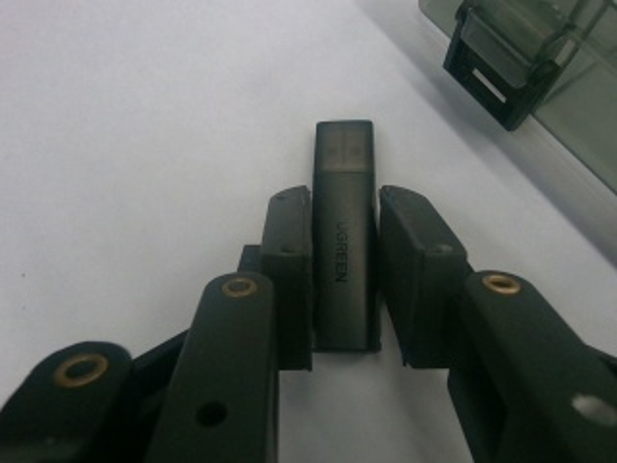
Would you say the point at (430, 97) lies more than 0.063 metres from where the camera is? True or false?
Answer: True
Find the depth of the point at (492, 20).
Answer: 0.093 metres
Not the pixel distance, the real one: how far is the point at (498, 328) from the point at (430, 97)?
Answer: 0.080 metres
